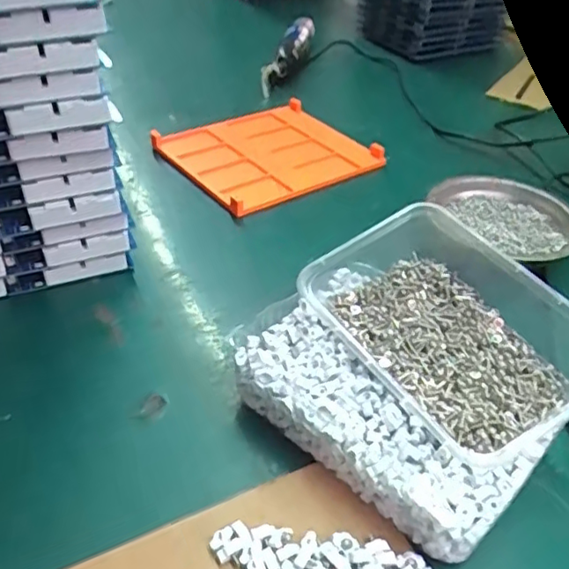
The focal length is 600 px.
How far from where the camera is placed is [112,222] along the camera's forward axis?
44.2 cm

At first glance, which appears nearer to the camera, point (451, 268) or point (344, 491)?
point (344, 491)

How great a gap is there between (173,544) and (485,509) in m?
0.156

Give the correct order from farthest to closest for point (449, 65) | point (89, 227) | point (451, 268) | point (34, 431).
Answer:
point (449, 65), point (89, 227), point (451, 268), point (34, 431)

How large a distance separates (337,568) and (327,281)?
177mm

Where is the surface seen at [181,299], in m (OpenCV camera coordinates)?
(-0.079, 0.012, 0.454)

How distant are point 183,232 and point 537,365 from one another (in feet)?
1.036

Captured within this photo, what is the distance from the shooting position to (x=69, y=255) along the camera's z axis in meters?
0.449

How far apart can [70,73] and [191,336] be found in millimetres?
186

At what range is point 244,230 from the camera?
53.9 cm

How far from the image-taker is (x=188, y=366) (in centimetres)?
40.0

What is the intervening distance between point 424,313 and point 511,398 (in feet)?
0.242

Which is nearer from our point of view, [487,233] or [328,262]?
[328,262]

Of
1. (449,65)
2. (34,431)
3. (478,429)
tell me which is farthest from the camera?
(449,65)

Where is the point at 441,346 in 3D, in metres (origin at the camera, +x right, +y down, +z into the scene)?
(0.094, 0.037, 0.356)

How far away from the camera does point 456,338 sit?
36.1 cm

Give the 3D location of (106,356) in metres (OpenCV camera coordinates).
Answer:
(-0.120, 0.048, 0.402)

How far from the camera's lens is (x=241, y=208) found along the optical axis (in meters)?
0.540

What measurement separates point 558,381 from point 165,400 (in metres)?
0.234

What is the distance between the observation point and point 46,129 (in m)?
0.374

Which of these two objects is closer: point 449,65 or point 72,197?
point 72,197

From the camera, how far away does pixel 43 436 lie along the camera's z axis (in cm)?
35.0

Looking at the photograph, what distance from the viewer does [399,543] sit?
0.305m
